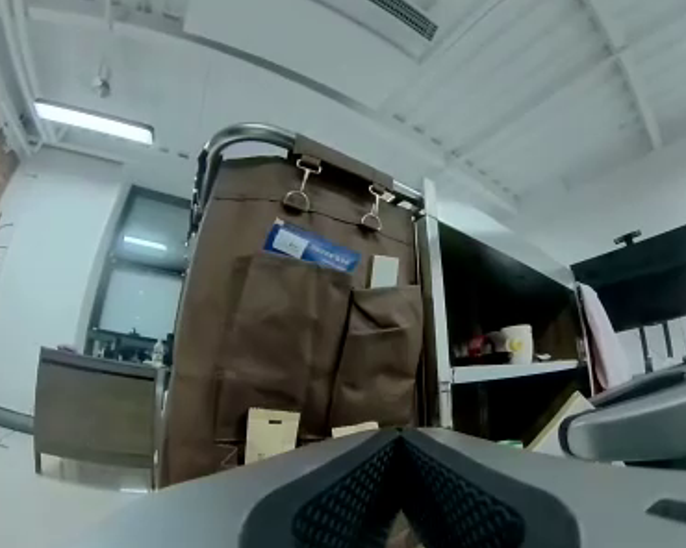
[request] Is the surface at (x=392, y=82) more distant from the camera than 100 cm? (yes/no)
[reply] yes
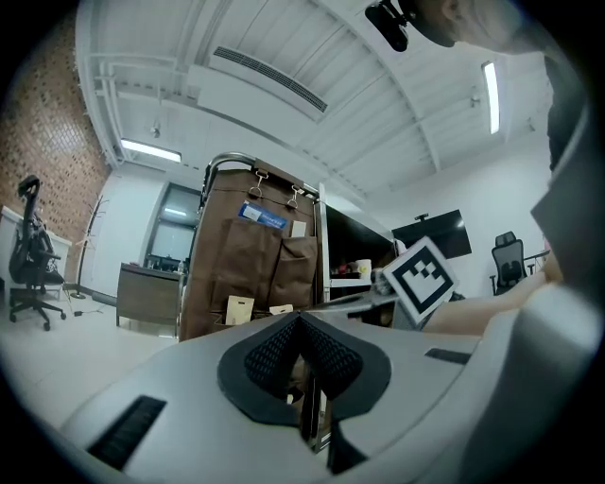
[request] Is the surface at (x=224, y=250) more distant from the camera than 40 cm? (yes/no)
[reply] no
